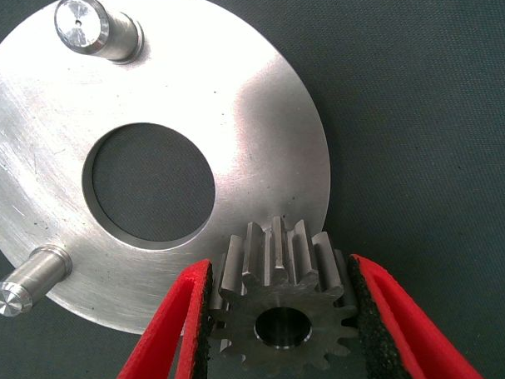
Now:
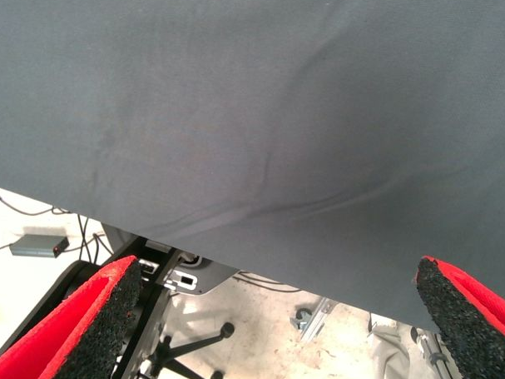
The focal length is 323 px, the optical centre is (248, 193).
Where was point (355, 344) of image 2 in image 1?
out of view
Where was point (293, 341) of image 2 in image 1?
out of view
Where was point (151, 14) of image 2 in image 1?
out of view
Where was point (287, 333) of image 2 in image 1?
out of view
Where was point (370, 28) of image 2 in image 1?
out of view
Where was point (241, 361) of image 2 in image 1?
out of view
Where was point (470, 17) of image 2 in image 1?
out of view
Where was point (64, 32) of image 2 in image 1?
out of view
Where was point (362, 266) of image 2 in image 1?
out of view
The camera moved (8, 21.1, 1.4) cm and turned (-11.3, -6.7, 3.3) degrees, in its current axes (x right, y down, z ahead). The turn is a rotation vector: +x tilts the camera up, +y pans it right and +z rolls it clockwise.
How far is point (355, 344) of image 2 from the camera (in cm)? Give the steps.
In image 1: out of view, so can't triangulate
Depth: about 155.9 cm
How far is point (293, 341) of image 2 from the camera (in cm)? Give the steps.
In image 1: out of view, so can't triangulate
Depth: about 160.7 cm
